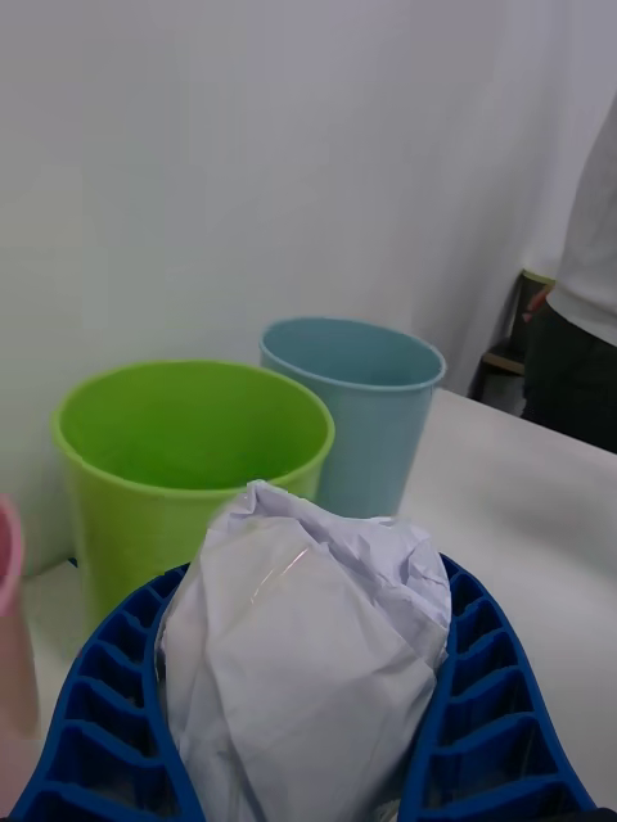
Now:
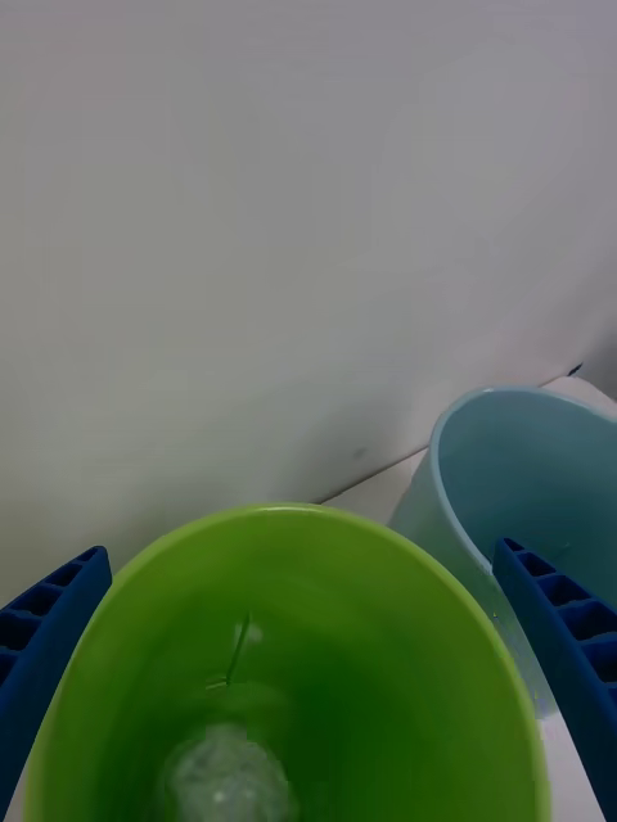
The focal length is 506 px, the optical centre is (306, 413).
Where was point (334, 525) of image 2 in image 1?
[203, 370]
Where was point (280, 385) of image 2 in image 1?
[161, 350]
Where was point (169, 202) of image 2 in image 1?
[73, 211]
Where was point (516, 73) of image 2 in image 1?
[256, 149]
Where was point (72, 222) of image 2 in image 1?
[22, 219]
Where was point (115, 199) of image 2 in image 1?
[44, 208]
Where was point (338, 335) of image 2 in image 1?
[193, 314]
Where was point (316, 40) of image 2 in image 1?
[139, 130]
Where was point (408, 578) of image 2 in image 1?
[253, 392]
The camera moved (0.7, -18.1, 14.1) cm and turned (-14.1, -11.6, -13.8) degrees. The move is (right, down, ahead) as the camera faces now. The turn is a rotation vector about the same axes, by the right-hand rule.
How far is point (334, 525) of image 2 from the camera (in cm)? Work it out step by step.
Same point in image 1: (203, 370)
Lens distortion: small
Without the rotation = (203, 370) rotated by (14.1, 11.6, 13.8) degrees = (333, 230)
Shift in y = 230 - 525 = -295 px
Pixels from centre = 230 - 413 = -183 px
Depth = (focal length × move down - pixels from centre × move ahead) / shift = (506 × (-18.1) - (-183) × 14.1) / (-295) = (-9158.6 - (-2580.3)) / (-295) = -6578.3 / (-295) = 22.3 cm
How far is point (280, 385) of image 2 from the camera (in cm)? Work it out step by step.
Same point in image 1: (161, 350)
Lens distortion: small
Without the rotation = (161, 350) rotated by (14.1, 11.6, 13.8) degrees = (295, 200)
Shift in y = 200 - 385 = -185 px
Pixels from centre = 200 - 413 = -213 px
Depth = (focal length × move down - pixels from centre × move ahead) / shift = (506 × (-18.1) - (-213) × 14.1) / (-185) = (-9158.6 - (-3003.3)) / (-185) = -6155.3 / (-185) = 33.3 cm
